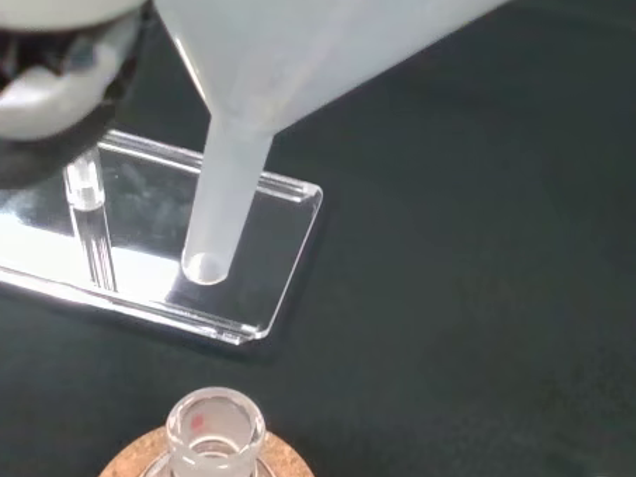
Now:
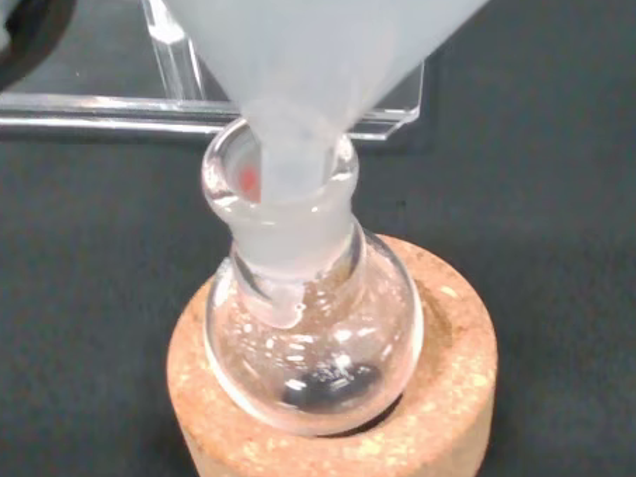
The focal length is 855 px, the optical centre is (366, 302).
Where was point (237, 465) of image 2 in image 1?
out of view
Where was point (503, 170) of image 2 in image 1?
[393, 370]
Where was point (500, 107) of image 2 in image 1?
[410, 309]
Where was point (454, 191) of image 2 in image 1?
[350, 380]
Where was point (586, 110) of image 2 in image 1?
[475, 328]
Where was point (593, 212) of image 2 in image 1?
[449, 426]
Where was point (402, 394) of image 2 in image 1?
out of view
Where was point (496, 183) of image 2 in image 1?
[384, 381]
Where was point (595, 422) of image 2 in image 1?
out of view
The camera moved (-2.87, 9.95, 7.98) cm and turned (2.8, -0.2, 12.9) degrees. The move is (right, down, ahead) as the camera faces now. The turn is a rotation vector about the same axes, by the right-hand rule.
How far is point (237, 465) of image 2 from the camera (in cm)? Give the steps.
Same point in image 1: out of view, so can't triangulate
Depth by eye ≈ 22.6 cm
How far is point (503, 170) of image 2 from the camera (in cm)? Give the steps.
Same point in image 1: (393, 370)
Lens distortion: small
With the camera's turn undone = (393, 370) rotated by (-2.8, 0.2, -12.9) degrees = (415, 404)
Disparity in y = 404 − 170 = 234 px
Pixels from centre = 404 − 302 = 102 px
Depth = (focal length × move down − pixels from centre × move ahead) / disparity = (855 × 9.95 − 102 × 7.98) / 234 = (8507.25 − 813.96) / 234 = 7693.29 / 234 = 32.9 cm
